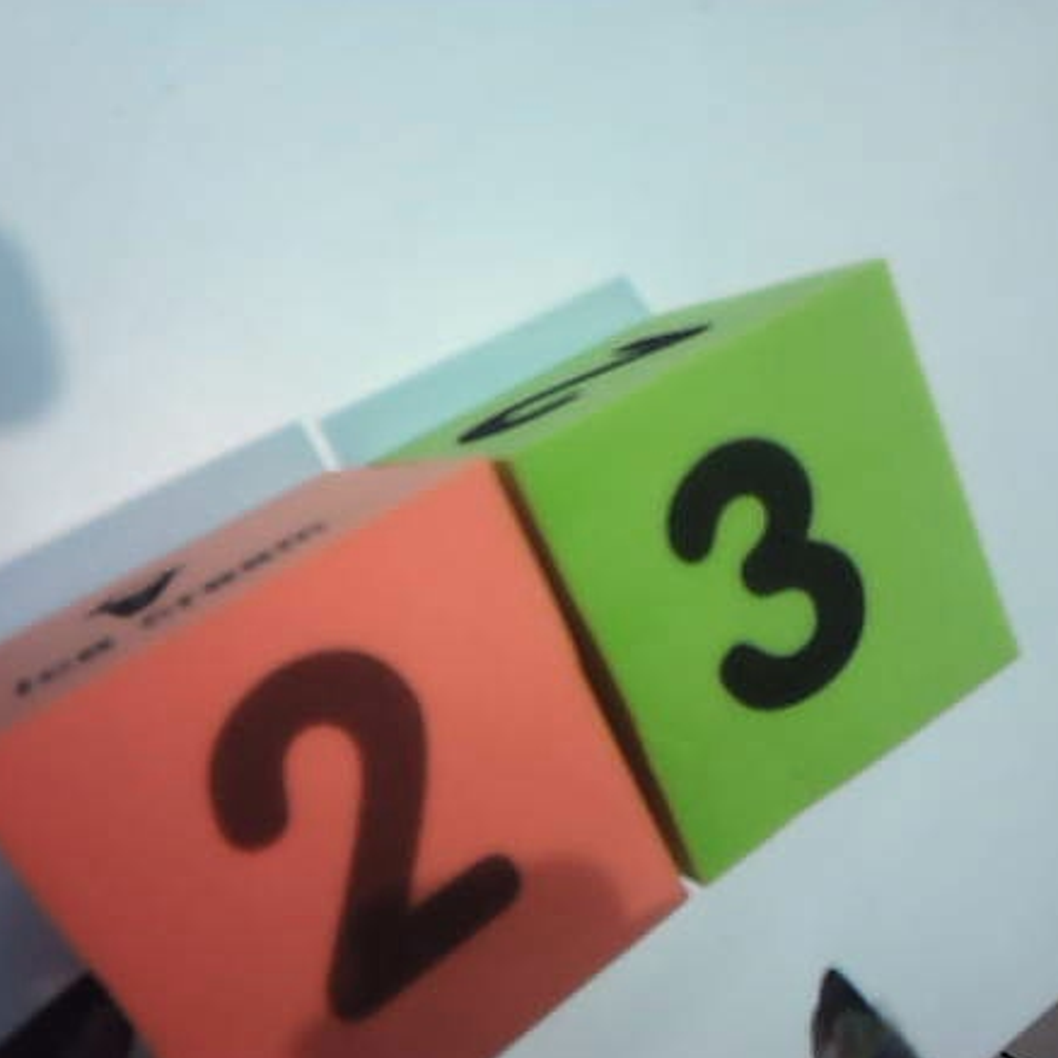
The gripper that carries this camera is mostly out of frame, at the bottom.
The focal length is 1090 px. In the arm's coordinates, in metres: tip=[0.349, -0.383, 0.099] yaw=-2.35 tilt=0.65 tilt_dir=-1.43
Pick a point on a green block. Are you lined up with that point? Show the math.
Green block: pixel (733, 472)
Going straight down, the gripper lands at: (442, 982)
Offset right in the image ≈ 0.029 m
Offset up in the image ≈ 0.049 m
Image right, in the arm's axes = (cos(yaw), sin(yaw)) = (cos(-2.35), sin(-2.35)) = (-0.703, -0.711)
Image up, in the arm's axes = (-sin(yaw), cos(yaw)) = (0.711, -0.703)
Move = offset right × image right + offset up × image up = 0.029 × (-0.703, -0.711) + 0.049 × (0.711, -0.703) = (0.014, -0.055) m
Goal = tip + move = (0.349, -0.383) + (0.014, -0.055) = (0.363, -0.438) m
Distance to move = √(0.014² + (-0.055)²) = 0.057 m
Lined up (within 0.02 m)? 0.057 ≥ 0.02, so no
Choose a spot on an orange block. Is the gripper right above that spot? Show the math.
Orange block: pixel (303, 774)
Going straight down, the gripper lands at: (442, 982)
Offset right in the image ≈ -0.013 m
Offset up in the image ≈ 0.021 m
Image right, in the arm's axes = (cos(yaw), sin(yaw)) = (cos(-2.35), sin(-2.35)) = (-0.703, -0.711)
Image up, in the arm's axes = (-sin(yaw), cos(yaw)) = (0.711, -0.703)
Move = offset right × image right + offset up × image up = -0.013 × (-0.703, -0.711) + 0.021 × (0.711, -0.703) = (0.024, -0.006) m
Goal = tip + move = (0.349, -0.383) + (0.024, -0.006) = (0.373, -0.389) m
Distance to move = √(0.024² + (-0.006)²) = 0.025 m
Lined up (within 0.02 m)? 0.025 ≥ 0.02, so no
